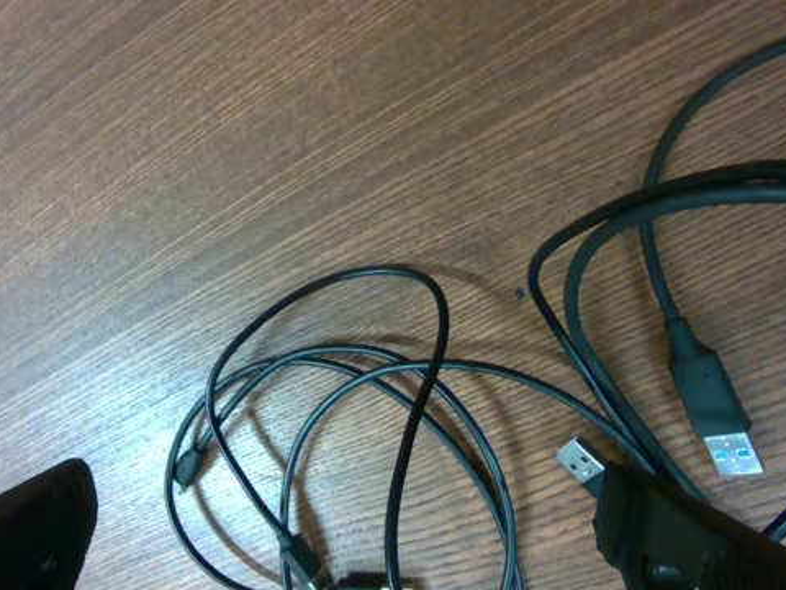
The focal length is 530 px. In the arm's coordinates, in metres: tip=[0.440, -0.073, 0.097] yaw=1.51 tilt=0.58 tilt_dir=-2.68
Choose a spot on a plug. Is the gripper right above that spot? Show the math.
Plug: pixel (714, 410)
Spot straight below the gripper: (445, 408)
Gap right in the image ≈ 0.083 m
Gap up in the image ≈ 0.004 m
Image right, in the arm's axes = (cos(yaw), sin(yaw)) = (cos(1.51), sin(1.51)) = (0.061, 0.998)
Image up, in the arm's axes = (-sin(yaw), cos(yaw)) = (-0.998, 0.061)
Move = gap right · image right + gap up · image up = 0.083 · (0.061, 0.998) + 0.004 · (-0.998, 0.061) = (0.001, 0.083) m
Target = tip + move = (0.440, -0.073) + (0.001, 0.083) = (0.441, 0.010) m
Length of the move = √(0.001² + 0.083²) = 0.083 m
Lined up (within 0.02 m)? 0.083 ≥ 0.02, so no
